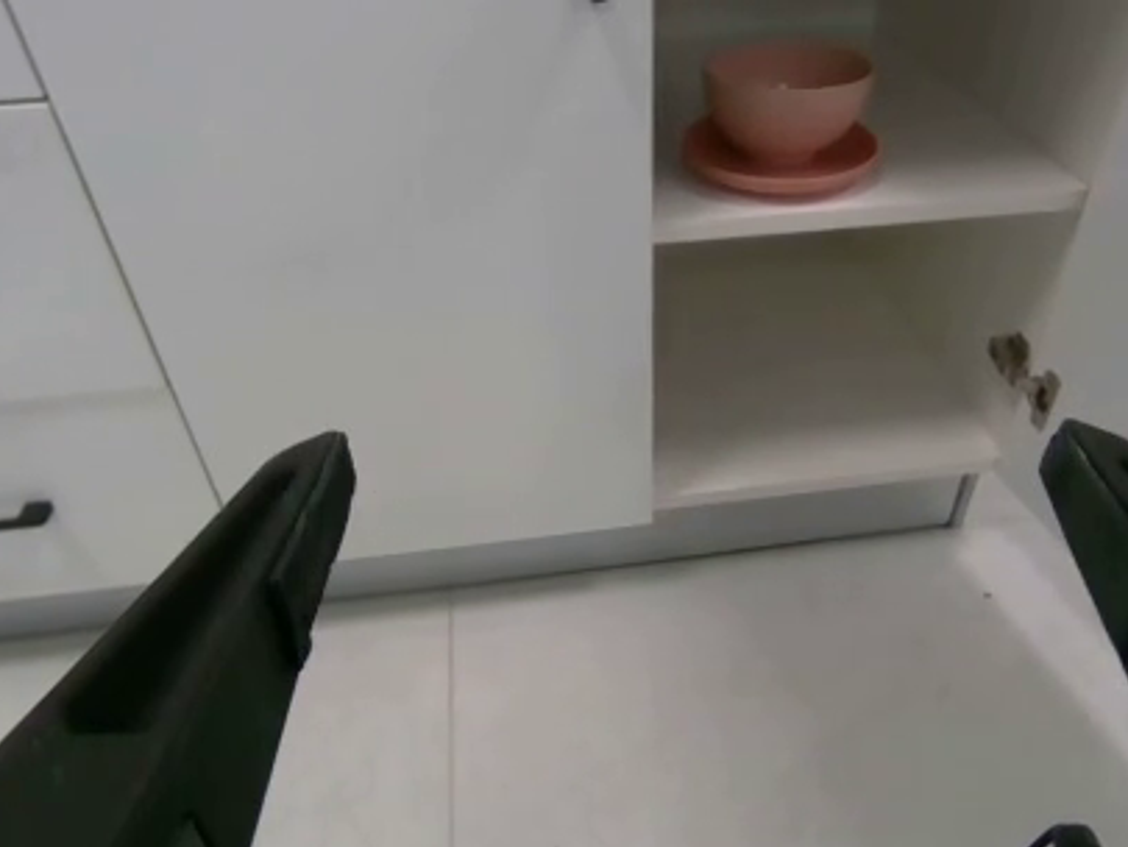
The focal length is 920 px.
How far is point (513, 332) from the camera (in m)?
0.725
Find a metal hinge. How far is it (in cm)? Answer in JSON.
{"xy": [1012, 352], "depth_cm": 87.1}
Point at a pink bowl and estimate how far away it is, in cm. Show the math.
Position in the image: (795, 110)
Endpoints: (708, 104), (864, 104)
Apparent size = 864 - 708 = 156 px
Actual size ≈ 12.6 cm
Distance from the camera = focal length · actual size / apparent size = 920 · 12.6 / 156 = 74.3 cm
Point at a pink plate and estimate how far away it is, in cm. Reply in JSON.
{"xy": [845, 157], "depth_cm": 75.6}
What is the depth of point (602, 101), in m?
0.625
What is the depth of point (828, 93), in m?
0.713
